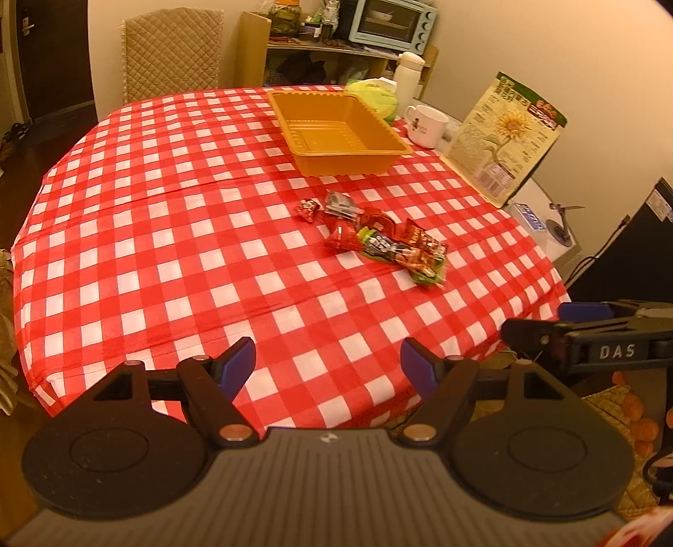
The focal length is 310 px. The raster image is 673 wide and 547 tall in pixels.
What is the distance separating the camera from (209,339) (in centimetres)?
30.1

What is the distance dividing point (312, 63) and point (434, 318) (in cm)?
149.9

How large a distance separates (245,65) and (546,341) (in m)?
1.495

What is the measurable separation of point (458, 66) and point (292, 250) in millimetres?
1433

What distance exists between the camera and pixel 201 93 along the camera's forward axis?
67.8 cm

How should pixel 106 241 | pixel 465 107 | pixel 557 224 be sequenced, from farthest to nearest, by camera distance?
pixel 465 107 → pixel 557 224 → pixel 106 241

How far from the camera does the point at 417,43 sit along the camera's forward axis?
1.271m

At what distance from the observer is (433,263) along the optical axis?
40.4 centimetres

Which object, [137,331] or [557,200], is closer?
[137,331]

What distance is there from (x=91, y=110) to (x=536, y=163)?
3.124 m

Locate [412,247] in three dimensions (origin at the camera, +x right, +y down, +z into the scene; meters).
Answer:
(0.111, -0.025, 0.405)

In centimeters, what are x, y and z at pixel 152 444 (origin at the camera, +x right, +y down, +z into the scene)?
(-3.7, 3.7, 5.0)

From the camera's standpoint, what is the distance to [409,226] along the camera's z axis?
46.0 centimetres

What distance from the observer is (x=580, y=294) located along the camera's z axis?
2.422 feet

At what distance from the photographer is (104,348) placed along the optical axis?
0.261 meters

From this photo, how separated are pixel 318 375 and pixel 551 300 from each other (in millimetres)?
468

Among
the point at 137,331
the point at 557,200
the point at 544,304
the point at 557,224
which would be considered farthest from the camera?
the point at 557,200

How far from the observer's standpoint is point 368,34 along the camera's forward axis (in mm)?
1162

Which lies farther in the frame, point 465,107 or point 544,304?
point 465,107

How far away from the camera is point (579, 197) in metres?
0.926

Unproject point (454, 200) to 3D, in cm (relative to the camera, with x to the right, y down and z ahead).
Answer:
(24.4, -12.6, 56.5)

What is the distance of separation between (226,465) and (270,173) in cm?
48.6

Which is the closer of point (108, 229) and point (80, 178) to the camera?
point (108, 229)
